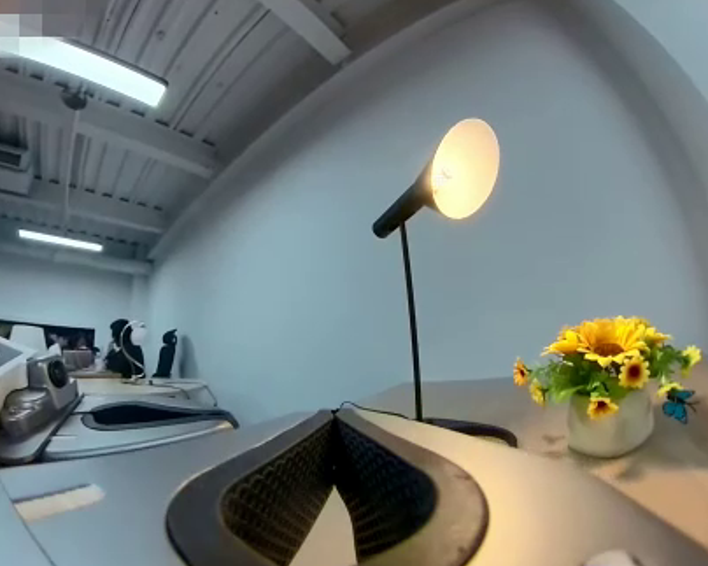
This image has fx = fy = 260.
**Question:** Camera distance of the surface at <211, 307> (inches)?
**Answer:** 89.8 in

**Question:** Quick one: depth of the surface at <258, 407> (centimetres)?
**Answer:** 174.8 cm

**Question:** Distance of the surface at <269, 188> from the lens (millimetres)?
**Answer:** 1891 mm

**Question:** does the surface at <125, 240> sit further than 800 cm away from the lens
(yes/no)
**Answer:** no

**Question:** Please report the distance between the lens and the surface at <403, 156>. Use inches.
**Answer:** 47.9 in

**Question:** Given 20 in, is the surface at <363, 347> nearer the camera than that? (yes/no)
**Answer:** no

